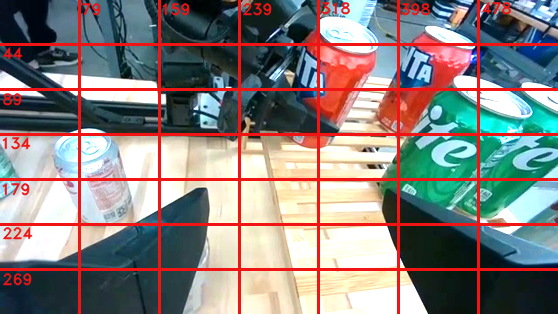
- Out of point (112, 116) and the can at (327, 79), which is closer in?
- Going with the can at (327, 79).
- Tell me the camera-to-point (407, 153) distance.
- 237 mm from the camera.
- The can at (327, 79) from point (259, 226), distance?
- Estimated: 260 mm.
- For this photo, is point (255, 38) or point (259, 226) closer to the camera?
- Looks like point (255, 38).
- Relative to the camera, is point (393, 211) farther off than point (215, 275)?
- no
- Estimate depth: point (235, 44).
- It's 269 mm away.
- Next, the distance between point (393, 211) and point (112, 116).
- Estimated: 517 mm.
